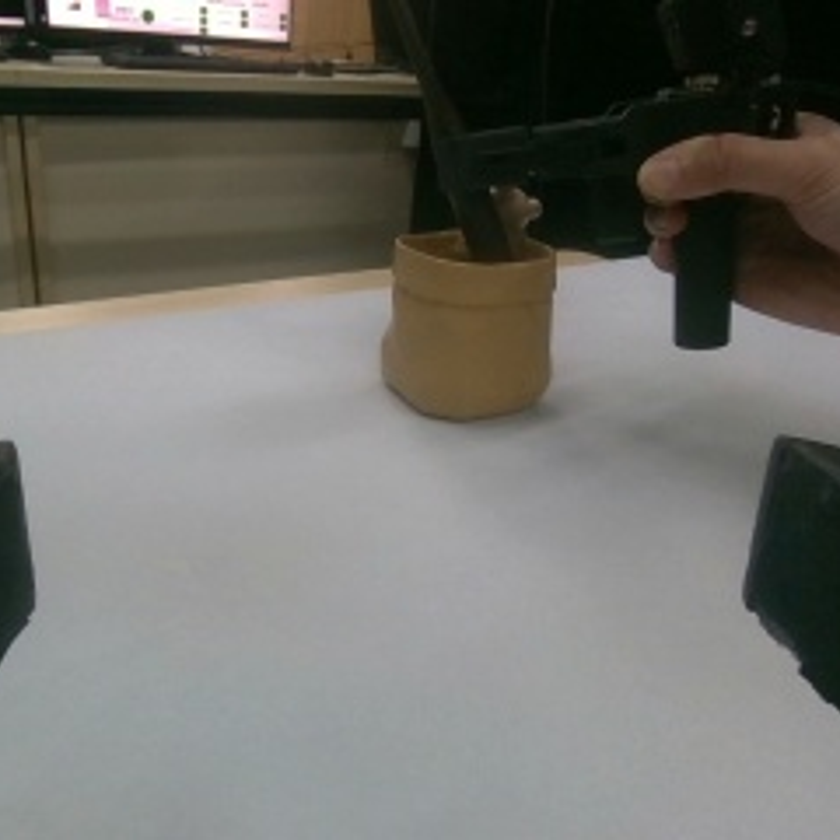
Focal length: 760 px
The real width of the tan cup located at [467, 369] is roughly 0.074 m.
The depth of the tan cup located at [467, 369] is 0.348 m.
